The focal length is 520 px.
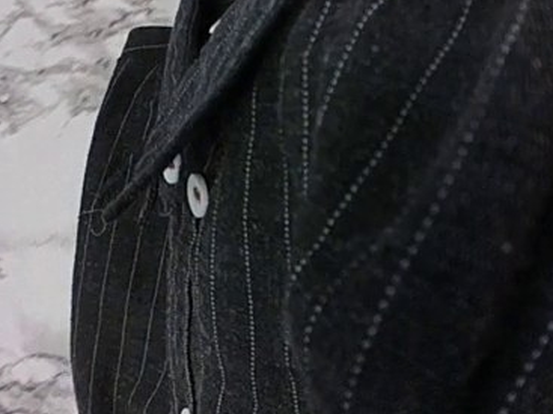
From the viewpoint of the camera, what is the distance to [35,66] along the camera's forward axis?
0.899 ft

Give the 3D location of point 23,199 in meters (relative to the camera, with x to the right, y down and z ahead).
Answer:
(-0.142, -0.002, 0.268)

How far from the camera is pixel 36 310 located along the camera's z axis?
260 millimetres

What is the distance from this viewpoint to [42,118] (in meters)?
0.269

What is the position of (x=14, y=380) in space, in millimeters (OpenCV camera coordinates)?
(-151, 100, 262)

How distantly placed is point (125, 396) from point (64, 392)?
6.4 centimetres

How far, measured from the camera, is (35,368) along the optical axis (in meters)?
0.259

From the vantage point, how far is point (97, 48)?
0.863 feet

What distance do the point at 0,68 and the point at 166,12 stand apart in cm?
11.7

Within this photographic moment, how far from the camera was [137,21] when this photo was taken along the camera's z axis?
25.8 centimetres

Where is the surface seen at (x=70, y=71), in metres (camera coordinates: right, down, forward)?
(-0.116, -0.072, 0.267)

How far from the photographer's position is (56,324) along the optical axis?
0.257m

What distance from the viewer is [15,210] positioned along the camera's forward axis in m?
0.269

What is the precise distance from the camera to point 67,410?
0.252 m
